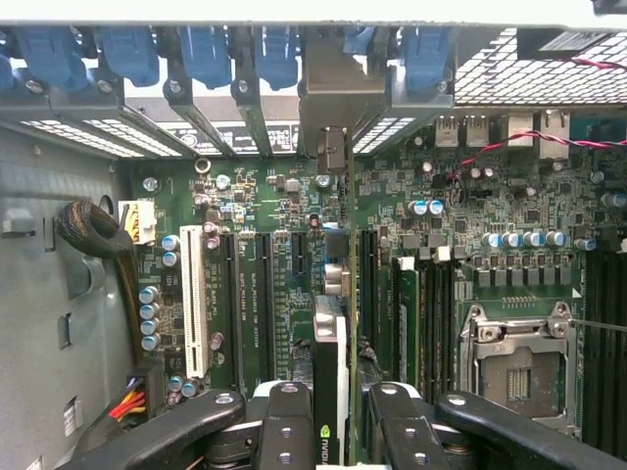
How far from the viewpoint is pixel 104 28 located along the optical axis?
10.0 centimetres

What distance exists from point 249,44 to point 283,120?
116mm

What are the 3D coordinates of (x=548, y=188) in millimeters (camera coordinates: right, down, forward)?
(145, -31, 236)

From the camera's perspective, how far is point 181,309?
22.8 cm

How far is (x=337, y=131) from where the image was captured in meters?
0.145

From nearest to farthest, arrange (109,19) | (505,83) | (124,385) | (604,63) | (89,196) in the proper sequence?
(109,19) → (604,63) → (505,83) → (89,196) → (124,385)

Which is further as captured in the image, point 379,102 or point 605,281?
point 605,281

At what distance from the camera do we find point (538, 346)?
237 millimetres

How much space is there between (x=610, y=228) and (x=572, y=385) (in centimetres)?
10.2

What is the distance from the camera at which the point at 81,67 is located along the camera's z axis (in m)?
0.108

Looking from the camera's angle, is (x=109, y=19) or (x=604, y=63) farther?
(x=604, y=63)

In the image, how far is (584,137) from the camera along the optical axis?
23.1cm

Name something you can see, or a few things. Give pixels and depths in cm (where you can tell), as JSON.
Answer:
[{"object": "motherboard", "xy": [264, 195], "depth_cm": 22.7}, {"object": "black sleeved cable", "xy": [93, 230]}, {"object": "empty processor socket", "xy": [513, 366], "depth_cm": 23.9}]

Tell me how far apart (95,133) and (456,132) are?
0.586 feet

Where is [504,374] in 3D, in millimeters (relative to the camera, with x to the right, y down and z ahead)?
(120, 84, 239)

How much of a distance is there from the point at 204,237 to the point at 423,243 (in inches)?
5.10

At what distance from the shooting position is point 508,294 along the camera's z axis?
23.8 centimetres

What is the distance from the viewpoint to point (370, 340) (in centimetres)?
23.2
